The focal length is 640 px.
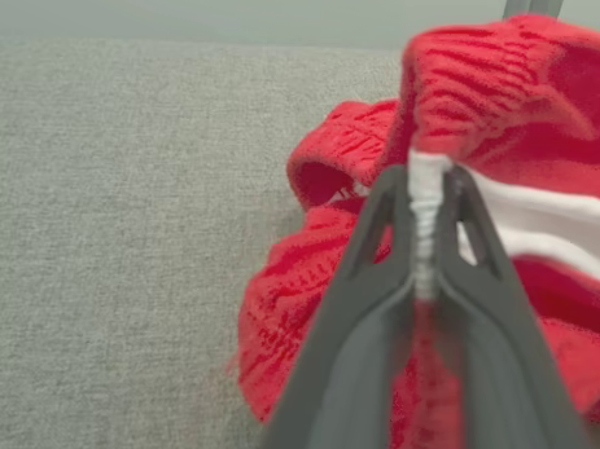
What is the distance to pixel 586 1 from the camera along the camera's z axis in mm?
671

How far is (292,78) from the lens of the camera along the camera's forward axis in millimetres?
335

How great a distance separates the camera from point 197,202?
0.254m

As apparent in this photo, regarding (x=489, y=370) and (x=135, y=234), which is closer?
(x=489, y=370)

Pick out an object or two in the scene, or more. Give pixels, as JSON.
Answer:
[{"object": "elastic waistband", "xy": [482, 80]}]

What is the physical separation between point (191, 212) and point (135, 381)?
7.2 cm

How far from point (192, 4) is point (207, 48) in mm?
309

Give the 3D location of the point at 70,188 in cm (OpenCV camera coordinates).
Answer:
(-8.7, -1.5, 26.1)

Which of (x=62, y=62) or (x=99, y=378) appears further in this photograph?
(x=62, y=62)

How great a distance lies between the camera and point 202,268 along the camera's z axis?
23.1cm

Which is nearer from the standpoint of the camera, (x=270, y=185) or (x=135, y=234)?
(x=135, y=234)

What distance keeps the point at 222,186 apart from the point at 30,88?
0.123m

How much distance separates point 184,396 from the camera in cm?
19.6

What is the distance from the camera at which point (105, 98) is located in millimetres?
311

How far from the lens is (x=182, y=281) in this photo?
0.743 feet

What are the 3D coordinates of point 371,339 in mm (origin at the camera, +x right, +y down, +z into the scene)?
(8, 13, 72)

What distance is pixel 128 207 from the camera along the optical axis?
25.2cm
